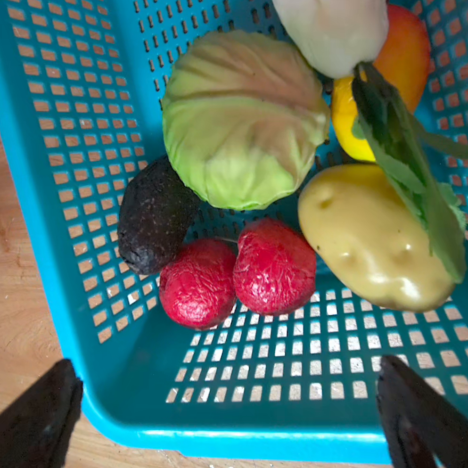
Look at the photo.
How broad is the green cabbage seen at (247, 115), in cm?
~9.2 centimetres
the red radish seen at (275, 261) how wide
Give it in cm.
~5.0 centimetres
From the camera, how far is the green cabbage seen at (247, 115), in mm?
~154 millimetres
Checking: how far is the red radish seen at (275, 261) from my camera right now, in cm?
~19.1 centimetres
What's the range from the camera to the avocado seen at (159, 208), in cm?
~20.4 centimetres
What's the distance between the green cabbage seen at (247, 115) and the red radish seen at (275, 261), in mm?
~85 millimetres
